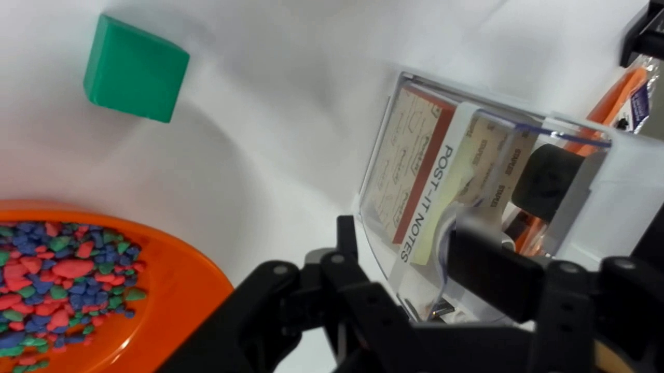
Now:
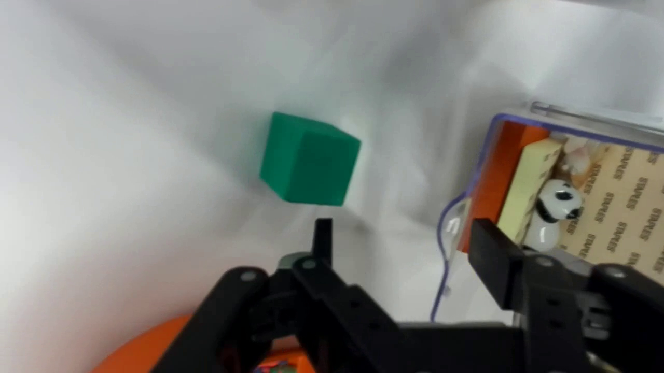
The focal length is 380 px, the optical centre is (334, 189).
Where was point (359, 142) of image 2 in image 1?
[189, 56]
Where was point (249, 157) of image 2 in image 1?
[71, 60]
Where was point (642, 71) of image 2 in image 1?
[525, 68]
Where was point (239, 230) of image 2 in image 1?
[60, 144]
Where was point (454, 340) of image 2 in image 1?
on the gripper
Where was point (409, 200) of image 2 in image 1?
[275, 150]
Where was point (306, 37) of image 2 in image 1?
out of view
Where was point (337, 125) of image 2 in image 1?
[185, 47]
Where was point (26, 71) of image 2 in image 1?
out of view
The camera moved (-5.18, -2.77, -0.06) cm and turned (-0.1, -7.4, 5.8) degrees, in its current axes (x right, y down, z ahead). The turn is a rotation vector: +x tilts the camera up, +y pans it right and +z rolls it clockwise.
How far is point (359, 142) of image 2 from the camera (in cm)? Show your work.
In image 1: (189, 56)
Lens distortion: small
With the camera's turn undone = (189, 56) rotated by (0.1, 7.4, -5.8) degrees = (231, 73)
Shift in x = 231 - 359 = -128 px
Pixels from centre = 231 - 334 = -103 px
Depth = (focal length * move right - pixels from centre * move ahead) / shift = (380 * (-5.18) - (-103) * (-0.06)) / (-128) = (-1968.4 - 6.18) / (-128) = -1974.58 / (-128) = 15.4 cm
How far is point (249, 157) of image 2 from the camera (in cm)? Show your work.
In image 1: (71, 60)
Lens distortion: small
With the camera's turn undone = (71, 60) rotated by (0.1, 7.4, -5.8) degrees = (127, 92)
Shift in x = 127 - 249 = -122 px
Pixels from centre = 127 - 334 = -207 px
Depth = (focal length * move right - pixels from centre * move ahead) / shift = (380 * (-5.18) - (-207) * (-0.06)) / (-122) = (-1968.4 - 12.42) / (-122) = -1980.82 / (-122) = 16.2 cm
